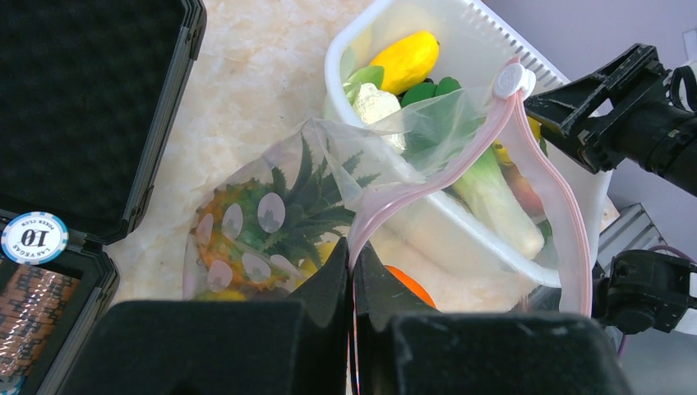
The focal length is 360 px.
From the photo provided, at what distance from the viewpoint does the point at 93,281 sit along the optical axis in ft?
0.899

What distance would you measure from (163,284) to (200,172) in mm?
122

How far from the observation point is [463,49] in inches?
18.80

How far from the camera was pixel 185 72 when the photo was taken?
10.88 inches

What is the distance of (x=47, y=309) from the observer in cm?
25.0

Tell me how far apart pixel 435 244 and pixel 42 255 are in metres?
0.362

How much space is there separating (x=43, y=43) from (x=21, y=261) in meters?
0.160

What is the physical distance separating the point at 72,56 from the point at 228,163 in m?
0.169

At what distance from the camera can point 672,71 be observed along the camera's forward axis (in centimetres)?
32.2

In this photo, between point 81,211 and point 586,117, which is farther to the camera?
point 586,117

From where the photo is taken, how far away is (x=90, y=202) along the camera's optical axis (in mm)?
290

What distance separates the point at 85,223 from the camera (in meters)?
0.285

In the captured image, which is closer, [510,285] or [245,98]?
[245,98]

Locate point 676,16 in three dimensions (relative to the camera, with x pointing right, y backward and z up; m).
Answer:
(0.499, -0.547, 0.280)

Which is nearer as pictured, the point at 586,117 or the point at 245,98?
the point at 586,117

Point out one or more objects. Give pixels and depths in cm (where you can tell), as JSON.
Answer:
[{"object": "pineapple", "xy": [271, 218]}, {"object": "orange", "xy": [408, 284]}, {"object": "pink zipper", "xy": [428, 188]}, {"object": "white slider", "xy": [513, 80], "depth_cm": 14.2}]

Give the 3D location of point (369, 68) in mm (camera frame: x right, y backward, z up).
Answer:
(19, -456, 166)

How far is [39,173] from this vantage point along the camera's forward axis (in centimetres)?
27.7
